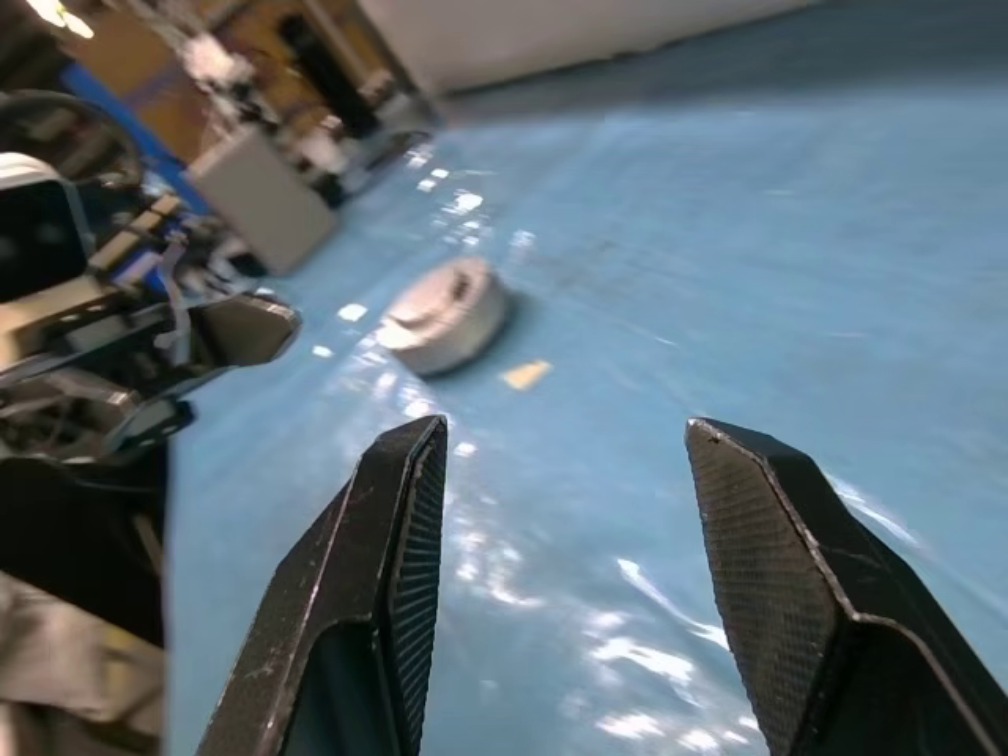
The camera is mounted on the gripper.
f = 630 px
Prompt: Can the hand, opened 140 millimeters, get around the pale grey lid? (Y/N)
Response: Y

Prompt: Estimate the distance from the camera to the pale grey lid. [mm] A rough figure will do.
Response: The camera is 417 millimeters from the pale grey lid.

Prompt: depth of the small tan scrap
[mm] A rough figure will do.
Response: I'd estimate 369 millimeters.

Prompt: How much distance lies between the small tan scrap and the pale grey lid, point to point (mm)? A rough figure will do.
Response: Around 90 millimeters, point to point.

